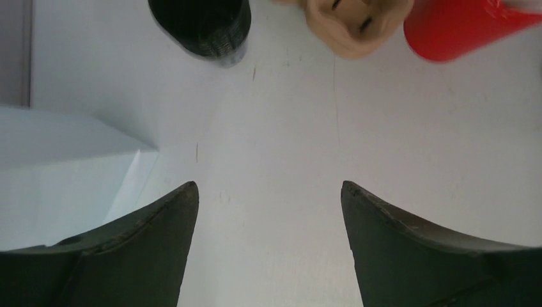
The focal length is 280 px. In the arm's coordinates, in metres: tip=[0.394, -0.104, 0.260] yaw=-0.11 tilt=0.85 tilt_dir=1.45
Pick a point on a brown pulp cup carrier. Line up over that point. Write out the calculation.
Brown pulp cup carrier: pixel (355, 23)
Spot straight below the gripper: (270, 161)
Gap right in the picture ≈ 0.110 m
Gap up in the picture ≈ 0.177 m
Picture right, in the arm's axes = (cos(yaw), sin(yaw)) = (cos(-0.11), sin(-0.11)) = (0.994, -0.110)
Picture up, in the arm's axes = (-sin(yaw), cos(yaw)) = (0.110, 0.994)
Move = gap right * picture right + gap up * picture up = 0.110 * (0.994, -0.110) + 0.177 * (0.110, 0.994) = (0.129, 0.164) m
Target = tip + move = (0.394, -0.104) + (0.129, 0.164) = (0.523, 0.060) m
Length of the move = sqrt(0.129^2 + 0.164^2) = 0.209 m
Lined up already (within 0.02 m)? 0.209 >= 0.02, so no
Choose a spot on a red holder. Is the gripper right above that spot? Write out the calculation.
Red holder: pixel (450, 25)
Spot straight below the gripper: (270, 161)
Gap right in the picture ≈ 0.205 m
Gap up in the picture ≈ 0.155 m
Picture right, in the arm's axes = (cos(yaw), sin(yaw)) = (cos(-0.11), sin(-0.11)) = (0.994, -0.110)
Picture up, in the arm's axes = (-sin(yaw), cos(yaw)) = (0.110, 0.994)
Move = gap right * picture right + gap up * picture up = 0.205 * (0.994, -0.110) + 0.155 * (0.110, 0.994) = (0.221, 0.132) m
Target = tip + move = (0.394, -0.104) + (0.221, 0.132) = (0.615, 0.028) m
Length of the move = sqrt(0.221^2 + 0.132^2) = 0.257 m
Lined up (within 0.02 m)? 0.257 >= 0.02, so no
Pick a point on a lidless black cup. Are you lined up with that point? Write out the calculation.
Lidless black cup: pixel (208, 25)
Spot straight below the gripper: (270, 161)
Gap right in the picture ≈ -0.057 m
Gap up in the picture ≈ 0.136 m
Picture right, in the arm's axes = (cos(yaw), sin(yaw)) = (cos(-0.11), sin(-0.11)) = (0.994, -0.110)
Picture up, in the arm's axes = (-sin(yaw), cos(yaw)) = (0.110, 0.994)
Move = gap right * picture right + gap up * picture up = -0.057 * (0.994, -0.110) + 0.136 * (0.110, 0.994) = (-0.042, 0.141) m
Target = tip + move = (0.394, -0.104) + (-0.042, 0.141) = (0.352, 0.037) m
Length of the move = sqrt((-0.042)^2 + 0.141^2) = 0.147 m
Lined up (within 0.02 m)? 0.147 >= 0.02, so no
